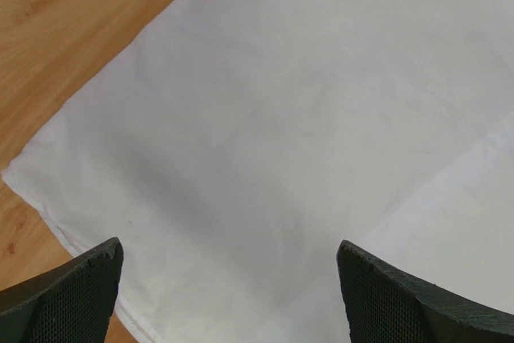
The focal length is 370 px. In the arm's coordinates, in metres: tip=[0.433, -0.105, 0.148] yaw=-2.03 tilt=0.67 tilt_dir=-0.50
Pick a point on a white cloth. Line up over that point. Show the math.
White cloth: pixel (297, 122)
Where the gripper would land: (225, 192)
Offset right in the image ≈ 0.053 m
Offset up in the image ≈ 0.052 m
Image right, in the arm's axes = (cos(yaw), sin(yaw)) = (cos(-2.03), sin(-2.03)) = (-0.443, -0.896)
Image up, in the arm's axes = (-sin(yaw), cos(yaw)) = (0.896, -0.443)
Move = offset right × image right + offset up × image up = 0.053 × (-0.443, -0.896) + 0.052 × (0.896, -0.443) = (0.023, -0.071) m
New position = tip + move = (0.433, -0.105) + (0.023, -0.071) = (0.456, -0.176) m
Length of the move = √(0.023² + (-0.071)²) = 0.075 m
Lined up to begin with (within 0.02 m)? 0.075 ≥ 0.02, so no
